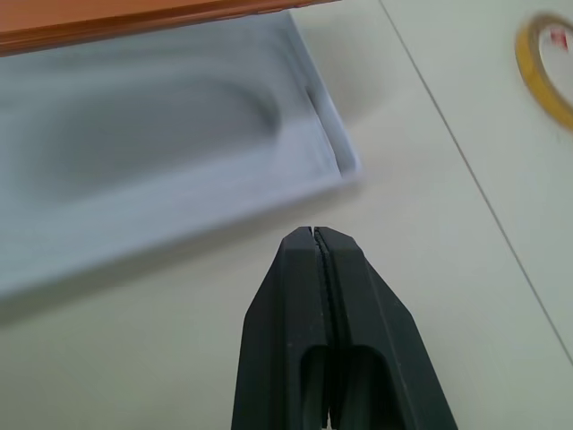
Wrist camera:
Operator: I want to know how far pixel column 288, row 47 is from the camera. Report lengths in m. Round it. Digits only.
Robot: 0.21
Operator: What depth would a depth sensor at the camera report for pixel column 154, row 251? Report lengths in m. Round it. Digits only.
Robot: 0.15
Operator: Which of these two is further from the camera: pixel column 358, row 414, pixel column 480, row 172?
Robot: pixel column 480, row 172
